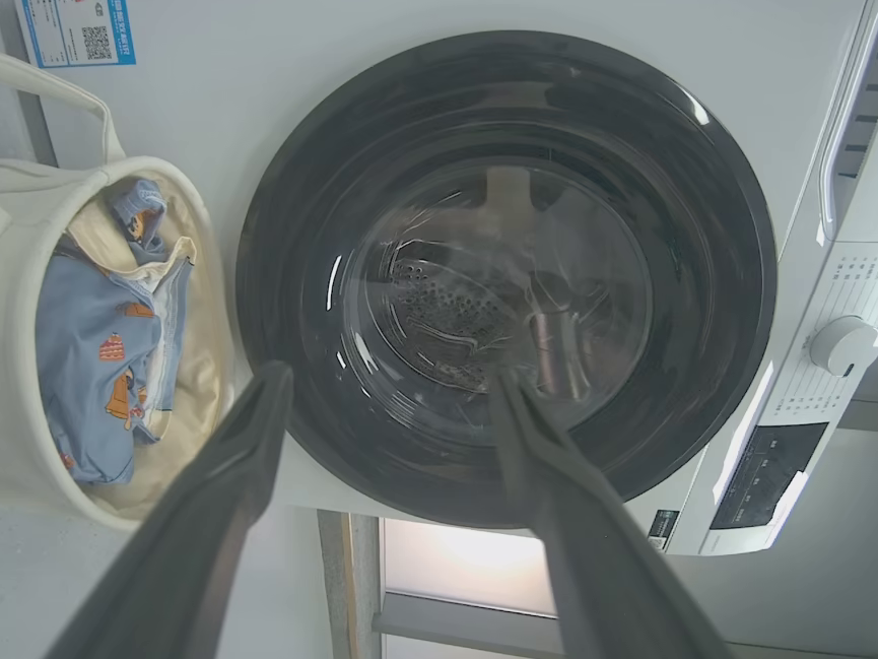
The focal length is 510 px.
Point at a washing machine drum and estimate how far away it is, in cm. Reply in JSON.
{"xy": [508, 221], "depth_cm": 49.1}
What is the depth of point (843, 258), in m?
0.43
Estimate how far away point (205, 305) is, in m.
0.52
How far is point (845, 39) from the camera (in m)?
0.35
